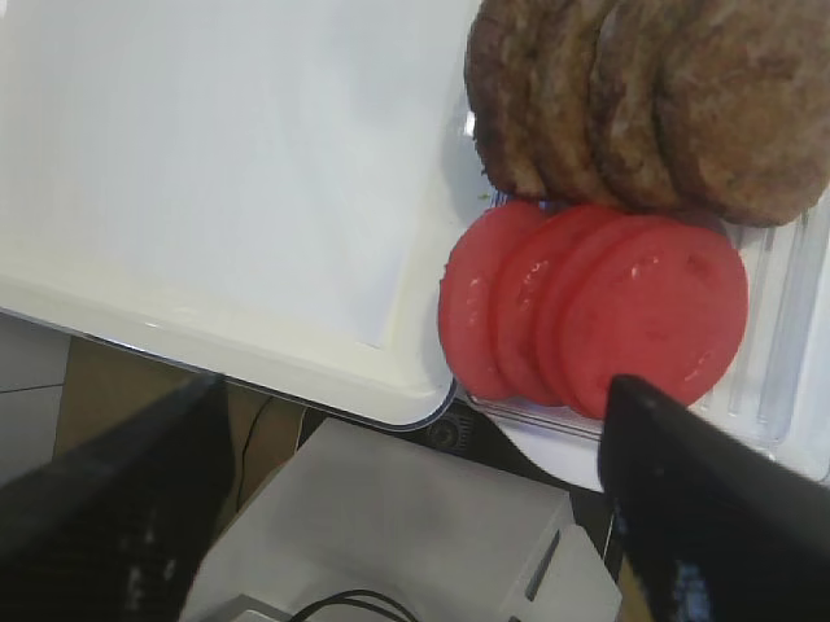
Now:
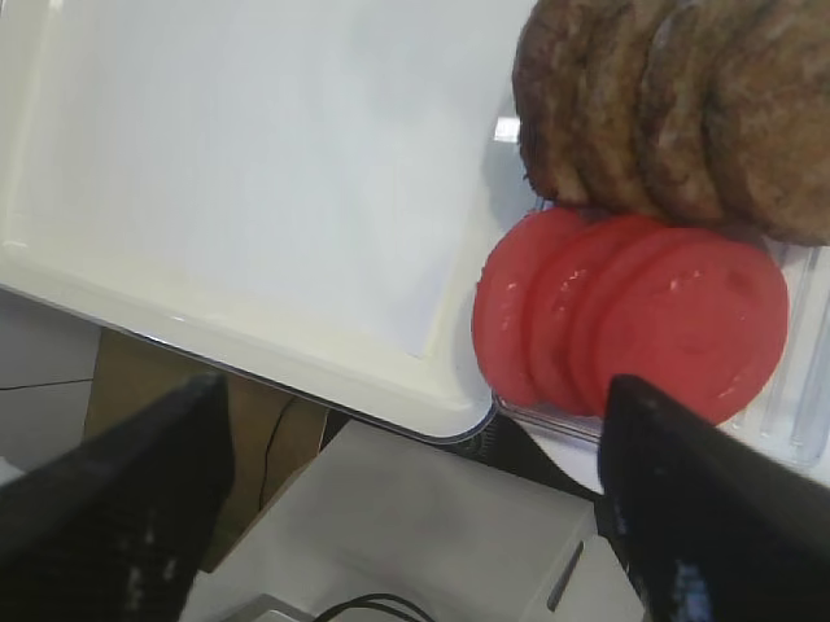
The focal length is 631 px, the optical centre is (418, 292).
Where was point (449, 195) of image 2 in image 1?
[409, 192]
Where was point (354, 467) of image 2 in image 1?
[333, 467]
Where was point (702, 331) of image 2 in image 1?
[663, 315]
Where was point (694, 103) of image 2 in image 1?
[644, 91]
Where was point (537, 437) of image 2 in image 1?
[508, 430]
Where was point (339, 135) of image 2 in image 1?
[295, 137]
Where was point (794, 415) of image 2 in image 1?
[756, 392]
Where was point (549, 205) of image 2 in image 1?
[508, 199]
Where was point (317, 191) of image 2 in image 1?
[275, 194]
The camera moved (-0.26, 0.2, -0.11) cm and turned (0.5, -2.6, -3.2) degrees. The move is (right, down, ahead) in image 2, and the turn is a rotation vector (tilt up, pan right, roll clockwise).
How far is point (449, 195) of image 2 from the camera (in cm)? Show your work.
In image 1: (409, 192)
Lens distortion: small
Without the rotation = (409, 192) rotated by (-0.5, 2.6, 3.2) degrees = (443, 198)
Shift in x = 443 − 449 = -6 px, too small to triangulate
Estimated depth ≈ 31.1 cm
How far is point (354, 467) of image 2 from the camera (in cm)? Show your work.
In image 1: (333, 467)
Lens distortion: small
Without the rotation = (333, 467) rotated by (-0.5, 2.6, 3.2) degrees = (352, 468)
Shift in x = 352 − 354 = -2 px, too small to triangulate
Estimated depth ≈ 91.3 cm
